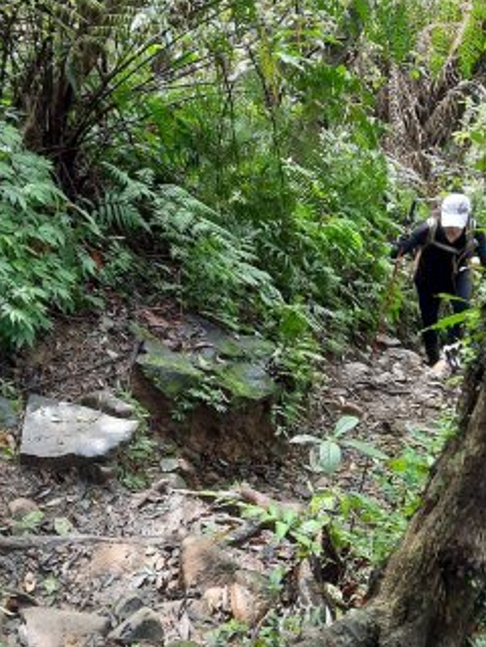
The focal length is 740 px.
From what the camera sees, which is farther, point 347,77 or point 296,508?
point 347,77

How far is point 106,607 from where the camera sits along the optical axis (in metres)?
2.83

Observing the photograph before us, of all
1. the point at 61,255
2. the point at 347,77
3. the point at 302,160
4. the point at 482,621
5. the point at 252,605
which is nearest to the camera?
the point at 482,621

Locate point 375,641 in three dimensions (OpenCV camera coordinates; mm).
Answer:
(348, 841, 1950)

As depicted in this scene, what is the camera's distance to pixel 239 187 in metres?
5.86

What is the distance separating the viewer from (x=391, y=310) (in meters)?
6.92

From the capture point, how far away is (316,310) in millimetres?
6033

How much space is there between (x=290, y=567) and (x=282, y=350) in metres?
2.37

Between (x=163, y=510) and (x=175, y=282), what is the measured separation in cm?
213

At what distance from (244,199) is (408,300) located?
2.47 metres

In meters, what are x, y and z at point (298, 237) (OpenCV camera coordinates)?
(0.44, -0.69, 6.09)

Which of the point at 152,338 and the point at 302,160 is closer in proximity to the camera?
the point at 152,338

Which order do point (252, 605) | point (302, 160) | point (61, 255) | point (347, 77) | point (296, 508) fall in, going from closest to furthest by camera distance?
point (252, 605) → point (296, 508) → point (61, 255) → point (347, 77) → point (302, 160)

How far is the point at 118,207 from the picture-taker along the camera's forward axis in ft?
16.7

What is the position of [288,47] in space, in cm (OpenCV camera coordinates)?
(32, -195, 537)

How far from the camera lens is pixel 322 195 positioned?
6666 millimetres

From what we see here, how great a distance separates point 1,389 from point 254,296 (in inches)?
85.0

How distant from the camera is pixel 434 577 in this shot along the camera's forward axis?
1.88 metres

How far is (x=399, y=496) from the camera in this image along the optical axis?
3012 mm

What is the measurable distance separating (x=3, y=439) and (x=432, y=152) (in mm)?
8586

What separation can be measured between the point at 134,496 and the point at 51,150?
2.52m

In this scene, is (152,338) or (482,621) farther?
(152,338)

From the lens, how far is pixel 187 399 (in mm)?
4323
